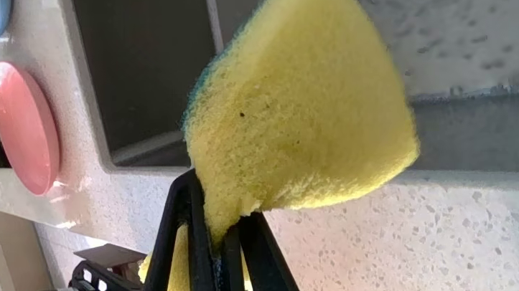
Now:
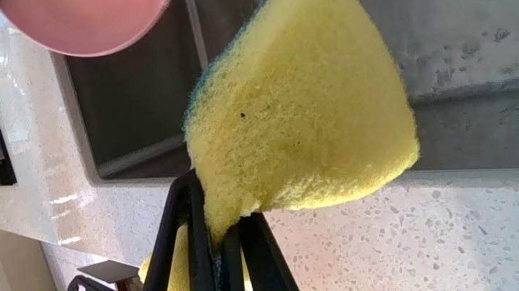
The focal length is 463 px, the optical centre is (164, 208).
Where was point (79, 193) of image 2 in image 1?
[91, 178]
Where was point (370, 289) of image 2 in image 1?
[397, 286]
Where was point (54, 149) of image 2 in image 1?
[66, 133]
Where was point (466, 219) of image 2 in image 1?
[506, 221]
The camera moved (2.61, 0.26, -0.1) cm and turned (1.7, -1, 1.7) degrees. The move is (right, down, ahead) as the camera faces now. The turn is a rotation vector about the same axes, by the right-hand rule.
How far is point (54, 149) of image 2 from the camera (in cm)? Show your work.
In image 1: (66, 133)
Lens distortion: small
Corrected for the turn = (66, 133) rotated by (-1.7, 1, -1.7) degrees = (73, 150)
Disparity in x = 73 − 54 = 19 px
Pixels from centre = 73 − 164 = -91 px
Depth = (focal length × move right − pixels from centre × move ahead) / disparity = (463 × 2.61 − (-91) × (-0.1)) / 19 = (1208.43 − 9.1) / 19 = 1199.33 / 19 = 63.1 cm
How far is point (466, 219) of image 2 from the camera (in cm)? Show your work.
In image 1: (506, 221)
Lens distortion: small
Corrected for the turn = (506, 221) rotated by (-1.7, 1, -1.7) degrees = (519, 225)
Disparity in x = 519 − 466 = 53 px
Pixels from centre = 519 − 164 = 355 px
Depth = (focal length × move right − pixels from centre × move ahead) / disparity = (463 × 2.61 − 355 × (-0.1)) / 53 = (1208.43 − (-35.5)) / 53 = 1243.93 / 53 = 23.5 cm
